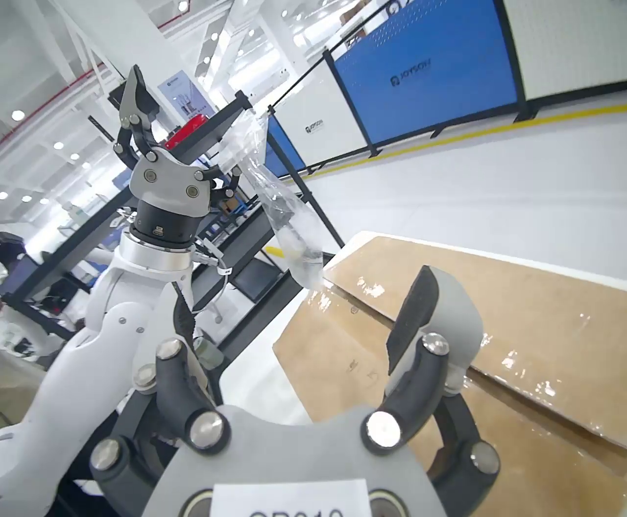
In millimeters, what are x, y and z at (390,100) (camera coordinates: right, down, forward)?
(877, -1614, 2238)

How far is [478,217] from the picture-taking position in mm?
1254

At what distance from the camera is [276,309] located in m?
1.053

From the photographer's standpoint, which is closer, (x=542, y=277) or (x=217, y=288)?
(x=542, y=277)

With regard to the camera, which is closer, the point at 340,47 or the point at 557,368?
the point at 557,368

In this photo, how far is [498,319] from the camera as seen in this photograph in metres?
0.185

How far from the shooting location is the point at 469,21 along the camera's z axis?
55.00 inches

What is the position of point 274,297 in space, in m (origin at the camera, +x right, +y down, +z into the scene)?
(-0.134, 0.170, 1.125)

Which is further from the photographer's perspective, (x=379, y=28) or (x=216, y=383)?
(x=379, y=28)

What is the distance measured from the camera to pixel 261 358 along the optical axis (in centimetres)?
59.2

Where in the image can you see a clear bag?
[288,220]

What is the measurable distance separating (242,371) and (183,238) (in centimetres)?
45.4

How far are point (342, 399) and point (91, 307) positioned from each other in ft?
0.890

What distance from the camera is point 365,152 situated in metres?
3.038

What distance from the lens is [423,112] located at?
6.966 ft

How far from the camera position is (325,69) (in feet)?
8.009

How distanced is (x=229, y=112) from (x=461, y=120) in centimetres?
221.6

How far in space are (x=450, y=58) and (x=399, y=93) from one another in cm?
53.3
